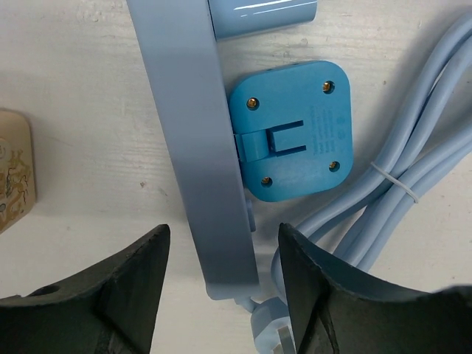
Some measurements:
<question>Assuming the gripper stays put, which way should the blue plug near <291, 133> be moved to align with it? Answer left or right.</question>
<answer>Left</answer>
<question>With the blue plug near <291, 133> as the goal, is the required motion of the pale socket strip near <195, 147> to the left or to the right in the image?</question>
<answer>Right</answer>
